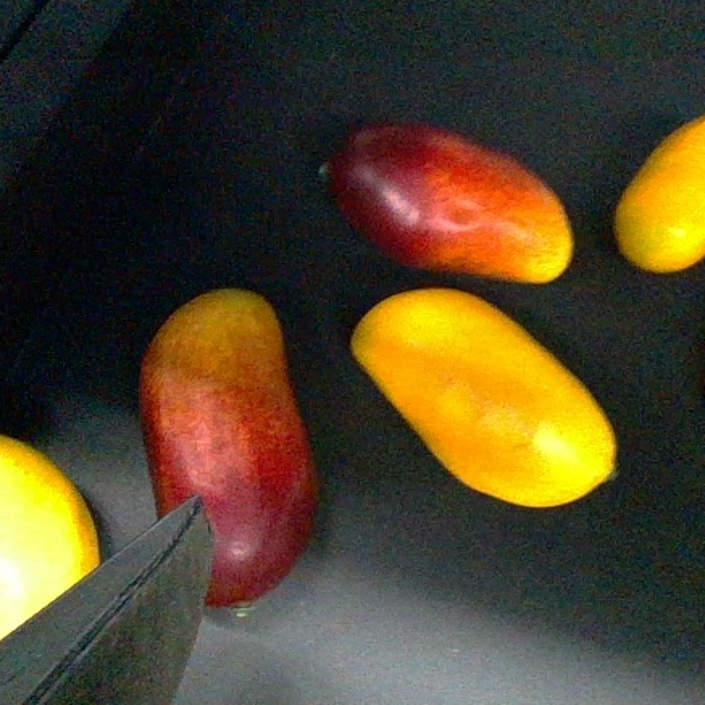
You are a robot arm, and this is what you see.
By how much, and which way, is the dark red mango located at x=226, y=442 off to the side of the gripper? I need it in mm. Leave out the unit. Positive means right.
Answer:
-73
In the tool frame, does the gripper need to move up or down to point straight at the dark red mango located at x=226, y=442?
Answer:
down
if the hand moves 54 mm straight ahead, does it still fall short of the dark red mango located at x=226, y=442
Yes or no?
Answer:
yes
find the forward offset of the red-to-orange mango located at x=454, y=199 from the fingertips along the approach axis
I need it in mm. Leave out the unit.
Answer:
197
